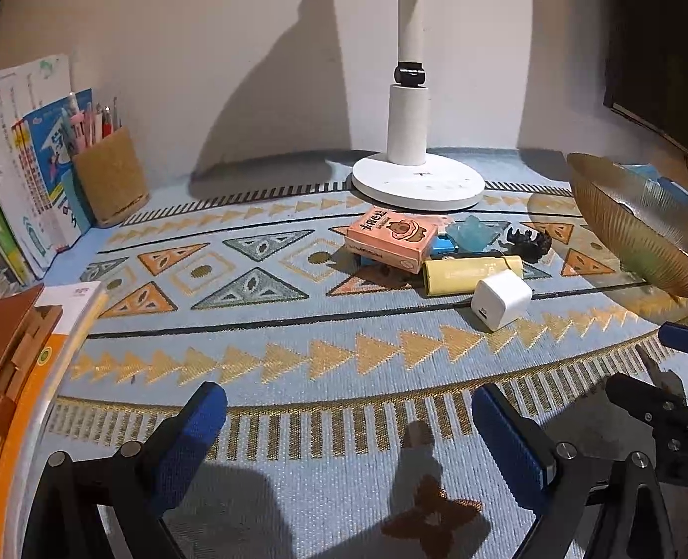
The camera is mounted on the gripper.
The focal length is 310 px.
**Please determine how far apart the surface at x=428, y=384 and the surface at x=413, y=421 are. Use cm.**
Approximately 2.4cm.

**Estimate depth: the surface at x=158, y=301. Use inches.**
Approximately 8.2in.

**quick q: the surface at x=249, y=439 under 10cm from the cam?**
Nope.

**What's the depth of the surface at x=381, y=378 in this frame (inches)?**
It's about 6.1in away.

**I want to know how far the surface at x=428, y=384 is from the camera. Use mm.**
About 152mm.

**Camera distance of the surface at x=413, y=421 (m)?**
It's 0.136m away.

